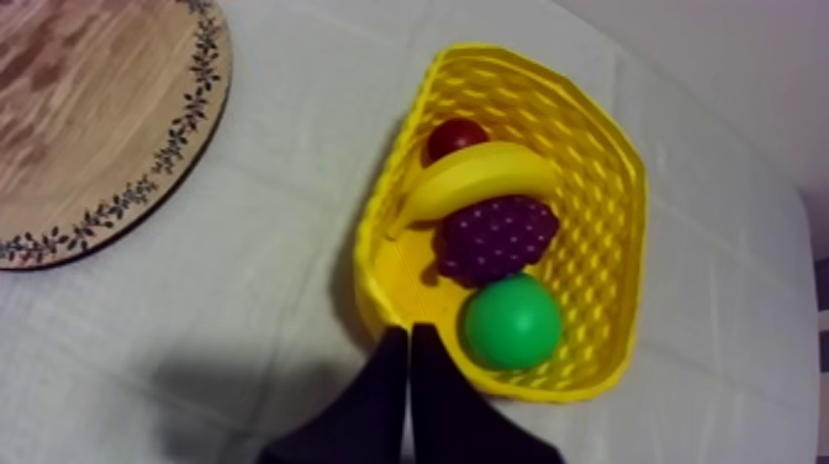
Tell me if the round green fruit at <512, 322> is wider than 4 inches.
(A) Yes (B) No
(B) No
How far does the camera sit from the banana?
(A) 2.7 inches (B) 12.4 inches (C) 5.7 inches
(B) 12.4 inches
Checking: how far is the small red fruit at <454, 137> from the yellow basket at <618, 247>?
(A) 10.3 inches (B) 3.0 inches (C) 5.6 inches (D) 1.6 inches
(C) 5.6 inches
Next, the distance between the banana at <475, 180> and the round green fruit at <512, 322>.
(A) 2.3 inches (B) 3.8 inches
(B) 3.8 inches
